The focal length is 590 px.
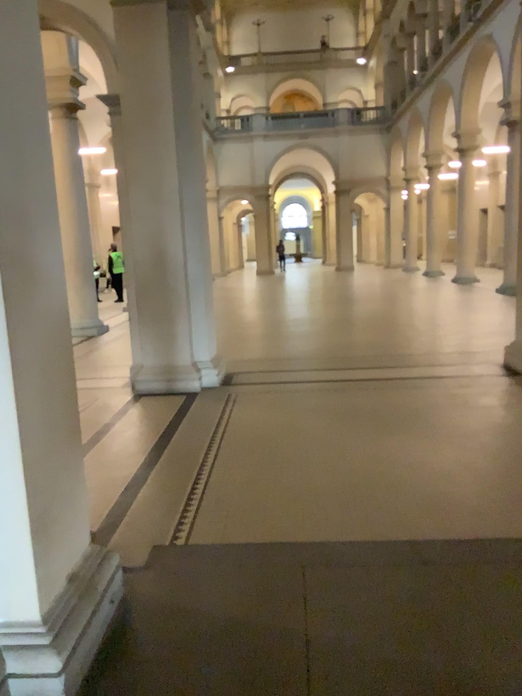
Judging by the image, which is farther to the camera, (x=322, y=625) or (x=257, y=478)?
(x=257, y=478)

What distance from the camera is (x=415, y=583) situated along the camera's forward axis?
2.66 meters

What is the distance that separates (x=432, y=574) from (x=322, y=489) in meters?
1.04

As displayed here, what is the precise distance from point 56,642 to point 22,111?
6.02 ft

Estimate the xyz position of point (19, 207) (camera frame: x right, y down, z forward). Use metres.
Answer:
(-0.79, -0.46, 1.94)

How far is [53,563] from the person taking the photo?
2.17 meters

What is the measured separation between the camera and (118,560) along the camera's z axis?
291 centimetres

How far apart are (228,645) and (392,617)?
2.22ft

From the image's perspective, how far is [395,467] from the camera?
3970mm

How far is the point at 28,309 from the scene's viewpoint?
2.02 metres

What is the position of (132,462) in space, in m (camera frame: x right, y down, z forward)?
(-0.92, 0.82, 4.25)

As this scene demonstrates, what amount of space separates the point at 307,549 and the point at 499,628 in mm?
961

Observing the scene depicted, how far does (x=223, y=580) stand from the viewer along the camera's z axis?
108 inches

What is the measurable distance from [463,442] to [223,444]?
179 centimetres

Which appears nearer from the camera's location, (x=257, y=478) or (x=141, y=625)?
(x=141, y=625)

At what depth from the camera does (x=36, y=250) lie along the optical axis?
6.75 ft

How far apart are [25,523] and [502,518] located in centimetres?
244

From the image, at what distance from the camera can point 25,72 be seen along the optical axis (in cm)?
197

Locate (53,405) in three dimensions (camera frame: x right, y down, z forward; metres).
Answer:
(-0.79, 0.22, 2.25)

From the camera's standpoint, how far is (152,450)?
4471 mm
